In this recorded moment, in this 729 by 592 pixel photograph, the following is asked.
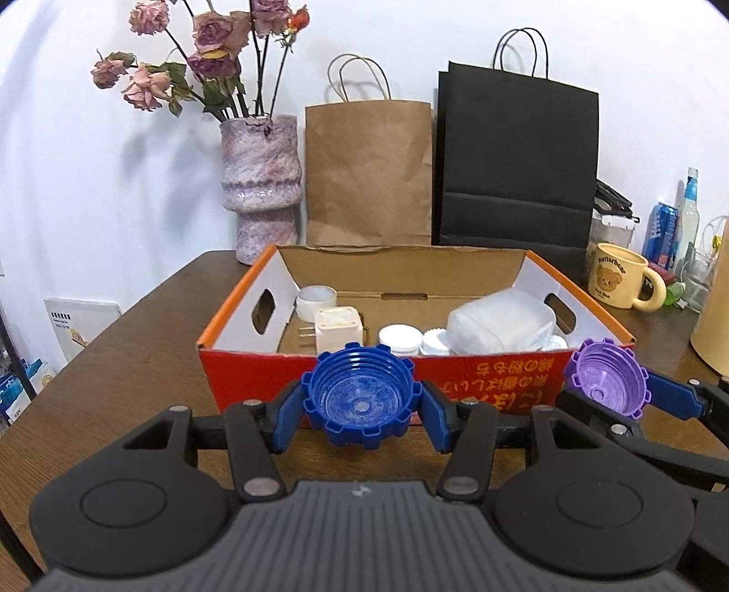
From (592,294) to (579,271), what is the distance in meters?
0.048

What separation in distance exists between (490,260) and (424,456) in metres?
0.283

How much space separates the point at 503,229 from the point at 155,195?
687 millimetres

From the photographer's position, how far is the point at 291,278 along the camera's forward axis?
423 mm

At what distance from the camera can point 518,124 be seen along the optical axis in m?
0.407

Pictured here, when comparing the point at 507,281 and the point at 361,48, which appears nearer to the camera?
the point at 507,281

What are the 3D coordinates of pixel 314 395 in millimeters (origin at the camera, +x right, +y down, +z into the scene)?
(-21, 40, 143)

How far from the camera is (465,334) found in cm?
27.0

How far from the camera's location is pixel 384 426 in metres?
0.127

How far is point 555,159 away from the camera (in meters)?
0.419

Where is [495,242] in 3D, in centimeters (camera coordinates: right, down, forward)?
(20.2, -9.3, 48.4)

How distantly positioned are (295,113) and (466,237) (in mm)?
367

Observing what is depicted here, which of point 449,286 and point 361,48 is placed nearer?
point 449,286

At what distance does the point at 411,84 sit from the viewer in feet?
1.597

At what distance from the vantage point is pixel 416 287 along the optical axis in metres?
0.432

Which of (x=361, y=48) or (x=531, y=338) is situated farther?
(x=361, y=48)

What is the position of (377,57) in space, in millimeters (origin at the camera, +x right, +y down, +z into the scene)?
(25, -421, 469)

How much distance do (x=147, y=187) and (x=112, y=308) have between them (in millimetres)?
374

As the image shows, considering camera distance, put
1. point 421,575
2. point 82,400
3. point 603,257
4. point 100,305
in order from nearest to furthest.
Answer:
point 421,575
point 82,400
point 603,257
point 100,305

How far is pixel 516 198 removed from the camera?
45.4cm

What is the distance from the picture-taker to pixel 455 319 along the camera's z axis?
10.99 inches

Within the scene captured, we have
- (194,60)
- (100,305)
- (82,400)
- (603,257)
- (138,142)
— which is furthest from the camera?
(100,305)

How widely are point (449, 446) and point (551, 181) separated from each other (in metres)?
0.480
